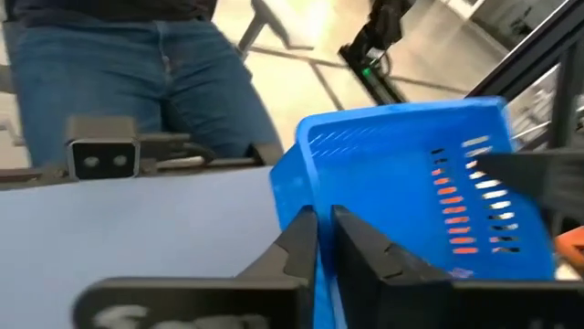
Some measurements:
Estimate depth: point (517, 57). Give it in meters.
0.316
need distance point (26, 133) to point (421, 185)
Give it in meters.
0.512
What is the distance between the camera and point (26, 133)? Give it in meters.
0.412
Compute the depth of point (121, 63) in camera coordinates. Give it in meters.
0.500
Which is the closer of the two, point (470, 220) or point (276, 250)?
point (276, 250)
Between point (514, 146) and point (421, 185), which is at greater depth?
point (421, 185)
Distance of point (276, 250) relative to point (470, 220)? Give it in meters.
0.165
